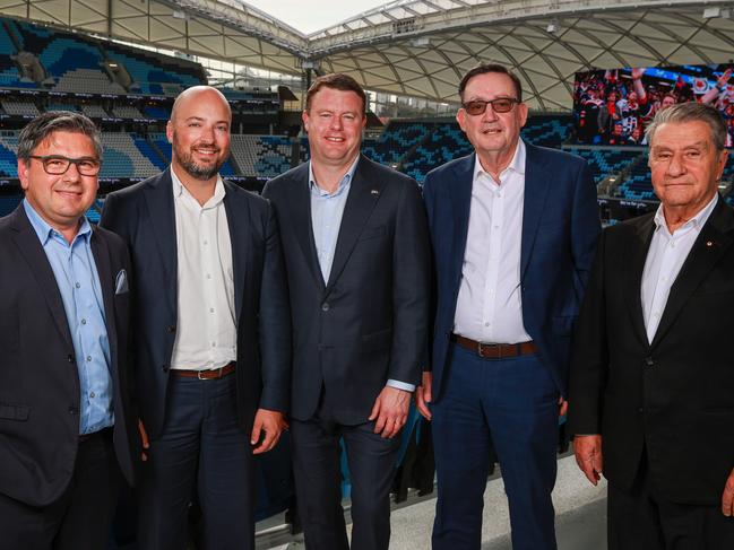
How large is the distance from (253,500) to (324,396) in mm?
497

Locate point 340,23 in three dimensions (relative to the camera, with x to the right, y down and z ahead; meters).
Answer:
(-1.10, -10.64, 28.23)

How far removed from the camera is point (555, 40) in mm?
26281

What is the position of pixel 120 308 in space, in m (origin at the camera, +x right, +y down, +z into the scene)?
(-0.82, 0.11, 2.22)

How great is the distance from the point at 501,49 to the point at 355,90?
27783 millimetres

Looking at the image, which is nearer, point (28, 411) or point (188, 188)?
point (28, 411)

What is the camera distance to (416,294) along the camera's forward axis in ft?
8.65

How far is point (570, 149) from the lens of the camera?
28.3 m

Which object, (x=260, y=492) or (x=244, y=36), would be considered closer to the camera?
(x=260, y=492)

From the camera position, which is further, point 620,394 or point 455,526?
point 455,526

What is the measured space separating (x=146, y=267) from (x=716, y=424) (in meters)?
2.05

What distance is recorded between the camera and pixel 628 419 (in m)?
2.42

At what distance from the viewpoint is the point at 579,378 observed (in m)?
2.56

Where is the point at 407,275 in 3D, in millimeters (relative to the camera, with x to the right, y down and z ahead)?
(160, 0, 2635)

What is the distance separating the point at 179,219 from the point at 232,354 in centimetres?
55

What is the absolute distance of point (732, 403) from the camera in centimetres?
220

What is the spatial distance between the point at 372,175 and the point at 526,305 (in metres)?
0.81

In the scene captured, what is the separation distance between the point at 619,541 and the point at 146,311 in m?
1.95

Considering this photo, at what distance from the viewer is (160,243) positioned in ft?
8.12

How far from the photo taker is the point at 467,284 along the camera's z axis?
9.16 feet

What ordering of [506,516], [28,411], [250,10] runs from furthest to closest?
[250,10] → [506,516] → [28,411]

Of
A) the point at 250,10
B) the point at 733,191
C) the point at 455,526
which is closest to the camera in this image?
the point at 455,526

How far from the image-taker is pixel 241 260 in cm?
257
